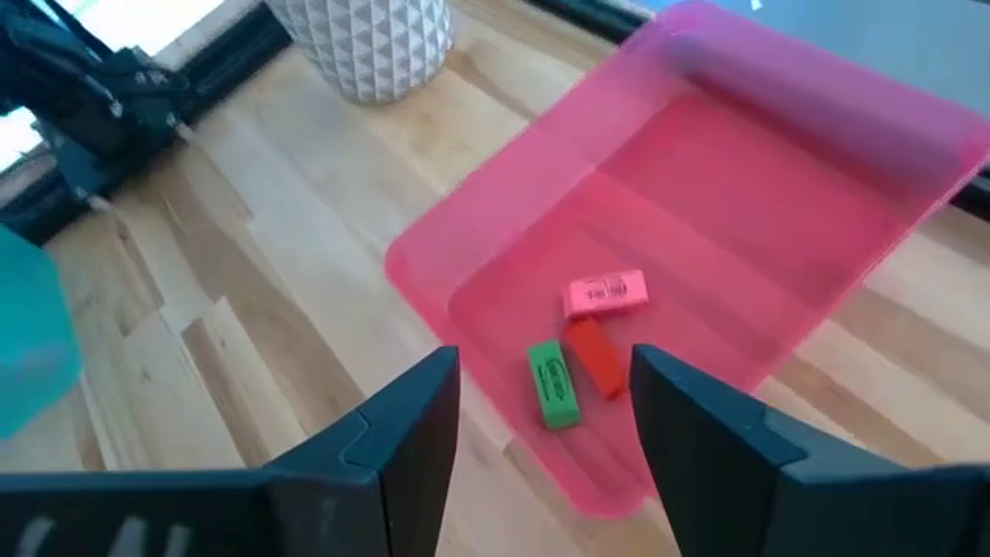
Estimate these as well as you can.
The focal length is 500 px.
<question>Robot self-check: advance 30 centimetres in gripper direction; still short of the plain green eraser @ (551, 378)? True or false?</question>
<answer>False.</answer>
